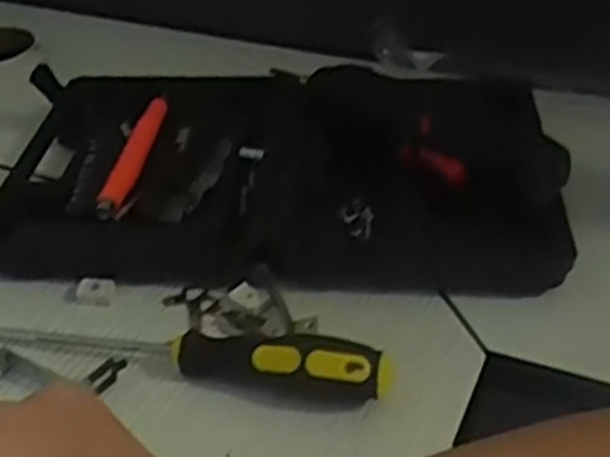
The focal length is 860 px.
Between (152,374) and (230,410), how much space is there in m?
0.05

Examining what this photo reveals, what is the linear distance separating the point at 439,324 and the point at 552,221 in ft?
0.28

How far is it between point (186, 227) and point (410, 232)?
0.431ft

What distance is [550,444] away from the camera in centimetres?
24.6

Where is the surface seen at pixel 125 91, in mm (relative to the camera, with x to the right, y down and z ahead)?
(-138, -105, 656)

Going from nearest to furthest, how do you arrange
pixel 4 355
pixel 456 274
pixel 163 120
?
pixel 4 355 < pixel 456 274 < pixel 163 120

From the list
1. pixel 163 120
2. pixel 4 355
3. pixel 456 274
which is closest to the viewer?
pixel 4 355

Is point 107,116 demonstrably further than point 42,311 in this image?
Yes

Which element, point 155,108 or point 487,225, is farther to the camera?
point 155,108

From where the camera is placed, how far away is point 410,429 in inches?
15.96

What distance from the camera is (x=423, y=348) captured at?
0.45 metres

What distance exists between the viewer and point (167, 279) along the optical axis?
491mm

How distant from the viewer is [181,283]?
48.8cm

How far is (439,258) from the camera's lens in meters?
0.49

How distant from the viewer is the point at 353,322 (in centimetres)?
46.8

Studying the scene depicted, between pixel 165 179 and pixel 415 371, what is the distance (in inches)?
8.08

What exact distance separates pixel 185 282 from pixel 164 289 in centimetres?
1.3

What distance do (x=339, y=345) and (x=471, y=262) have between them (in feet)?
0.38

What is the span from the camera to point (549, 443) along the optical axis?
24.6 cm

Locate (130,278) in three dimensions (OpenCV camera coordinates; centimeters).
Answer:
(-10.0, 2.9, 49.1)

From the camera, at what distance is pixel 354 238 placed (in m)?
0.51

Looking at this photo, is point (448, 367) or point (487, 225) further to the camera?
point (487, 225)

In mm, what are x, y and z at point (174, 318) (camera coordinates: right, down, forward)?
(-72, 50, 471)
